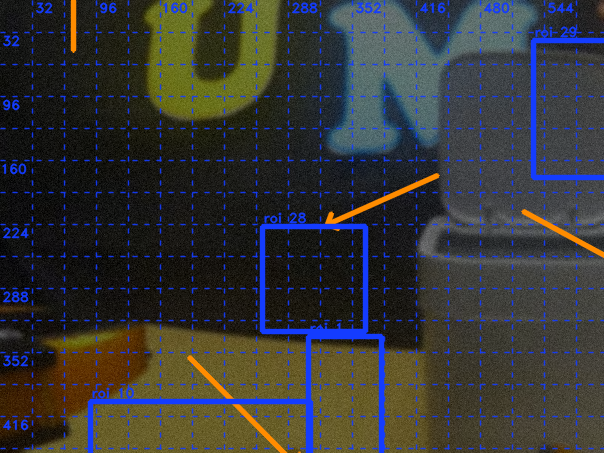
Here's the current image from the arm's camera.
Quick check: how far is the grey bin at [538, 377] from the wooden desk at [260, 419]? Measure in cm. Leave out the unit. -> 38.1
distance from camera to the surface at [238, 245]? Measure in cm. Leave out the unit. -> 84.9
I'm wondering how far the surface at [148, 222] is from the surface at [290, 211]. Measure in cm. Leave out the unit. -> 28.4
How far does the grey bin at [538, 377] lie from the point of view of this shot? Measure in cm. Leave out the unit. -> 29.4
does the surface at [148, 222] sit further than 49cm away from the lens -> Yes.
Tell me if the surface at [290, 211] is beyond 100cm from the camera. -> No.
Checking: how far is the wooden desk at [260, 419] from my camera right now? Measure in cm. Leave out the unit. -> 56.1
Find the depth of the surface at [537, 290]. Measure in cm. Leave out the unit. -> 28.1
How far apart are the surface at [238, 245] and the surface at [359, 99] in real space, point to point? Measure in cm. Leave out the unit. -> 35.2
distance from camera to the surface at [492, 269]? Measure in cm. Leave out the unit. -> 28.9
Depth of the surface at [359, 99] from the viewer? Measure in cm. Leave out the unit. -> 76.6
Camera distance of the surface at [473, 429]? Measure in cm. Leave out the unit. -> 32.0
